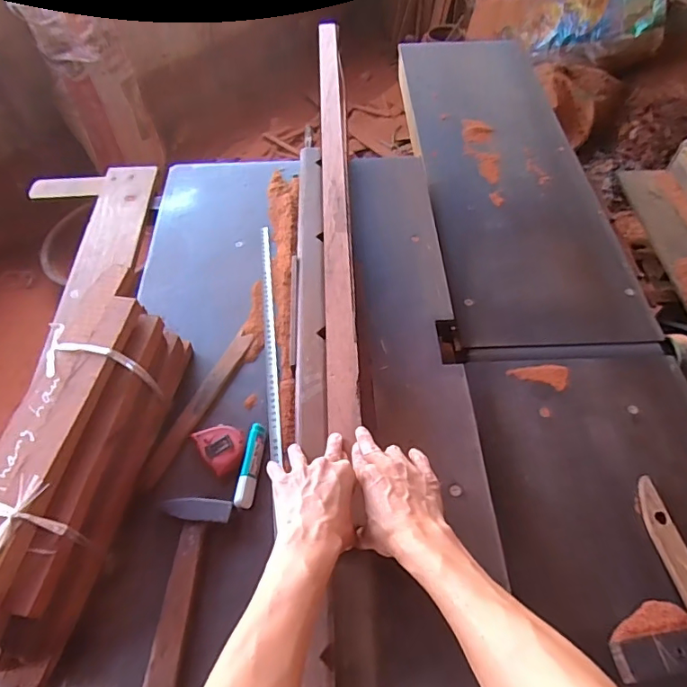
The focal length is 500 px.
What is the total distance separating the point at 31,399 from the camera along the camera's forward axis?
57.1cm

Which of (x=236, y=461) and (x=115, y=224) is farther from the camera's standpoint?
(x=115, y=224)

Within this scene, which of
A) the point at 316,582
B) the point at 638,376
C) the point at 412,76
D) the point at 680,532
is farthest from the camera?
the point at 412,76

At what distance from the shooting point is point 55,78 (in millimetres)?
1814

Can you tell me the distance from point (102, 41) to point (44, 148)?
0.46 m

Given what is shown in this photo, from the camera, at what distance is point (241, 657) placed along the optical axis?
1.081 ft

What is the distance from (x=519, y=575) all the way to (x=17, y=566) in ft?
1.79

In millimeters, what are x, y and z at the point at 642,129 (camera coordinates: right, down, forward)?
(1227, -880, 2064)

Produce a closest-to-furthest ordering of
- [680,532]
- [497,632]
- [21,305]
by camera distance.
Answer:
[497,632]
[680,532]
[21,305]

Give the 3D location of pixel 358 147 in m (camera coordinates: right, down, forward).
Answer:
(0.064, -0.847, 2.178)

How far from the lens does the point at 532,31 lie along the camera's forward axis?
7.175ft

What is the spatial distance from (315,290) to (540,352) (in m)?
0.36

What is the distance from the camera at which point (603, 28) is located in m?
2.06

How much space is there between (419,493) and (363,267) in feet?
1.46

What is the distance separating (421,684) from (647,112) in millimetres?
2324

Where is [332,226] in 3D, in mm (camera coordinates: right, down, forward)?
(-19, -194, 830)

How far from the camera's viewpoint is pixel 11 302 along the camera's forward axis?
1.81 m

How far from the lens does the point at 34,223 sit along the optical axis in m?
1.95

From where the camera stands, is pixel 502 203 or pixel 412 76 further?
pixel 412 76

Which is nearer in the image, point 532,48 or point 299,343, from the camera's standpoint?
point 299,343

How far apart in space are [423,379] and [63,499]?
45.9 centimetres

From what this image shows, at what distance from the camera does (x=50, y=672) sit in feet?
1.68

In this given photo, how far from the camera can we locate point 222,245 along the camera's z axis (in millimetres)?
878
